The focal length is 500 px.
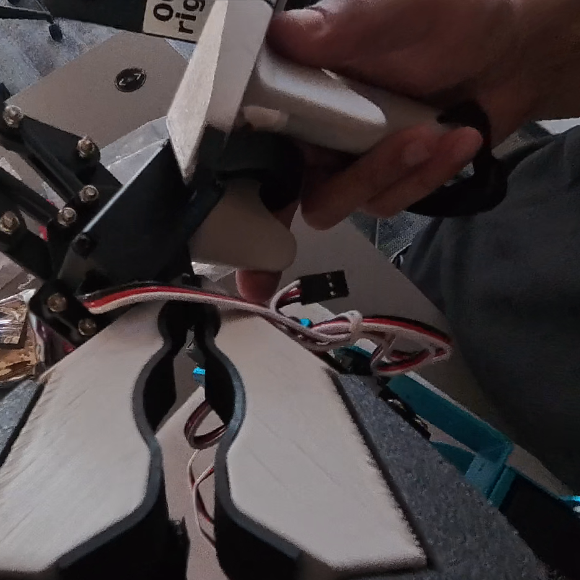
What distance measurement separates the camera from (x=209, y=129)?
0.115 metres

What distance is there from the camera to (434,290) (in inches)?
17.35

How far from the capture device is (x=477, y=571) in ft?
0.217

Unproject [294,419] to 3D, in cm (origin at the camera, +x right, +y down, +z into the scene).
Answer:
(0.0, 2.3, 8.6)

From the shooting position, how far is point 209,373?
0.352ft

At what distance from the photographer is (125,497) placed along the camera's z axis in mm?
67

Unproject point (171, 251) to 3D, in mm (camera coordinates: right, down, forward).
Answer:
(-30, -9, 118)

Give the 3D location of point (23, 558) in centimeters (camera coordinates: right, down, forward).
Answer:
(-3.5, 3.5, 5.6)

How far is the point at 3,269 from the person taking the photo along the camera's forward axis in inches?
17.08

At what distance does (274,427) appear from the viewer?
0.275ft

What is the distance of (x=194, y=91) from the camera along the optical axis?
4.91 inches

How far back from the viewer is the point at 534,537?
16.5 centimetres
